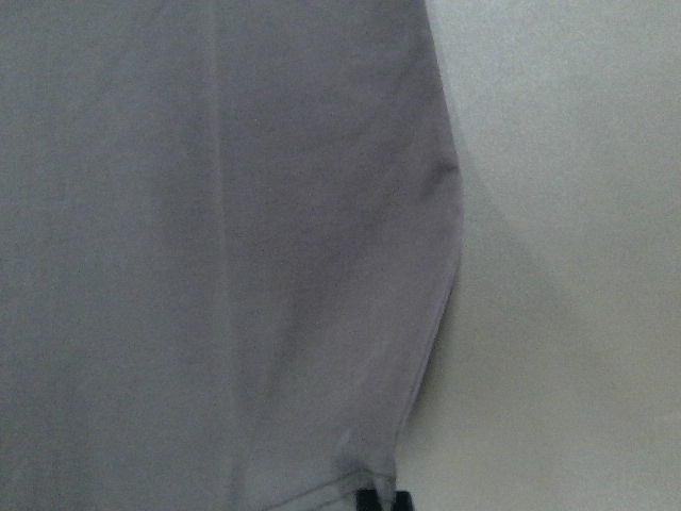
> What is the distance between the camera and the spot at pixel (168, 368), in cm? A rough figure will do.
26
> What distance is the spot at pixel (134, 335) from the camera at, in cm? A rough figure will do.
27
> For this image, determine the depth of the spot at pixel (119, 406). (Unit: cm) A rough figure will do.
26
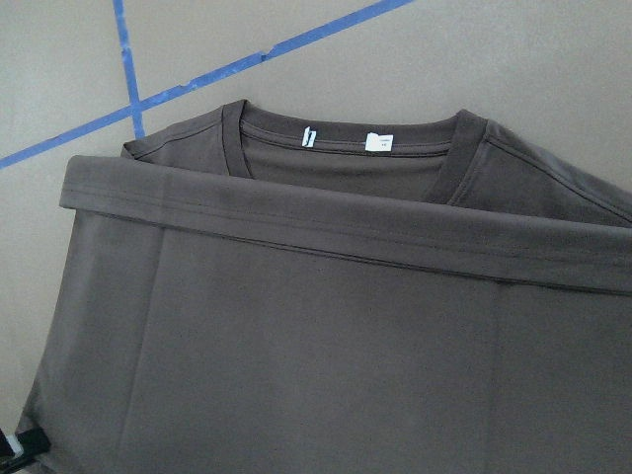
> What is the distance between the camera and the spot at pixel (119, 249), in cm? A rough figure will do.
39
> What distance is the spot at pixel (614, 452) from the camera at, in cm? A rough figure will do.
27
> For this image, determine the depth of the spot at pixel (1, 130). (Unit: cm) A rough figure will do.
44
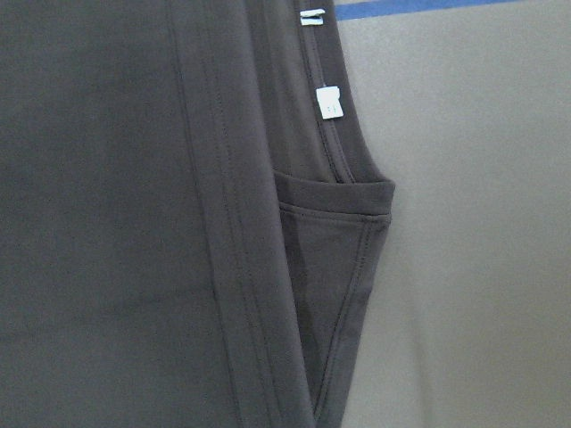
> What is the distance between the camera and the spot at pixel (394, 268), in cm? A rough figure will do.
23
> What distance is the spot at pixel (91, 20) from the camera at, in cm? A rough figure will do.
25
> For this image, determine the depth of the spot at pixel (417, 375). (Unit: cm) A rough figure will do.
22
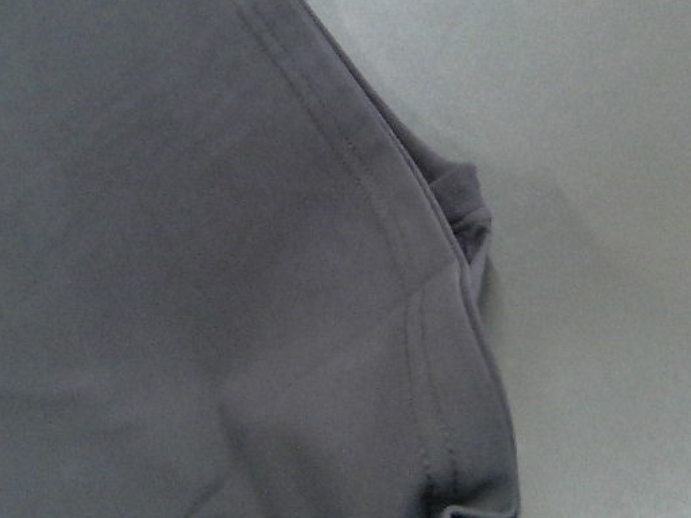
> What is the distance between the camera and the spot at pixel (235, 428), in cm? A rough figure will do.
25
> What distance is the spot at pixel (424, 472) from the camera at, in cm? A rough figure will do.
21
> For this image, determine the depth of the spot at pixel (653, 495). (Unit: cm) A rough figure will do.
23
